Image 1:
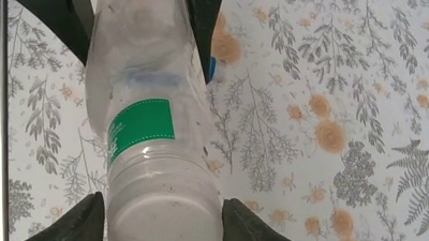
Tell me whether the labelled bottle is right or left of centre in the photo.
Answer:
left
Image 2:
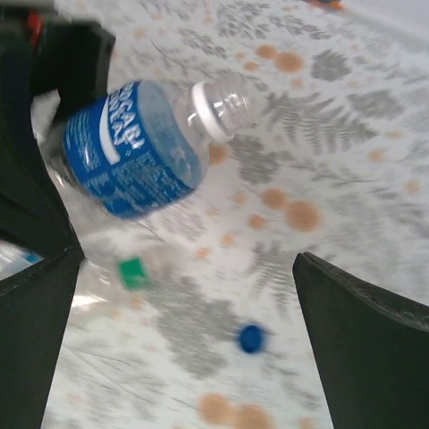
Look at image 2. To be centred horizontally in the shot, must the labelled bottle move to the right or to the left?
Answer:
right
